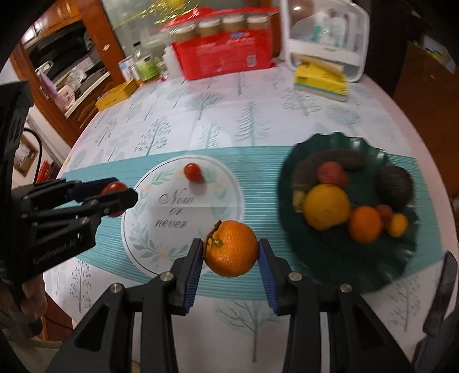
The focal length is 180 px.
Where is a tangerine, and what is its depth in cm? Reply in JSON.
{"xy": [231, 248], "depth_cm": 10.5}
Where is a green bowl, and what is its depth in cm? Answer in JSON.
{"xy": [333, 259], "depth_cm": 16.9}
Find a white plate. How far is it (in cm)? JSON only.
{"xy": [174, 211], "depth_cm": 24.4}
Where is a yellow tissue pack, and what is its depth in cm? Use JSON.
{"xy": [313, 78], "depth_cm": 30.3}
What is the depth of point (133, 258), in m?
0.218
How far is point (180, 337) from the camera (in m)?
0.159
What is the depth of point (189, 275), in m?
0.082
